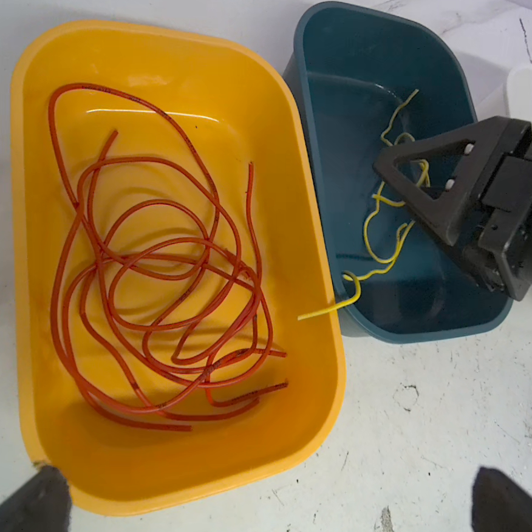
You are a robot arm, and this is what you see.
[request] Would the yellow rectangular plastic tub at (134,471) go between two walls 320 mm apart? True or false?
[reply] True.
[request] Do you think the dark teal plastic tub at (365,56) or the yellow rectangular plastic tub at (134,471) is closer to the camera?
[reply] yellow rectangular plastic tub
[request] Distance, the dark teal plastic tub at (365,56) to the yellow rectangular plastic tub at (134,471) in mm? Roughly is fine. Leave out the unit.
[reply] 359
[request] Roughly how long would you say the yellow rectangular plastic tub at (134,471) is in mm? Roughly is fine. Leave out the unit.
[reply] 245
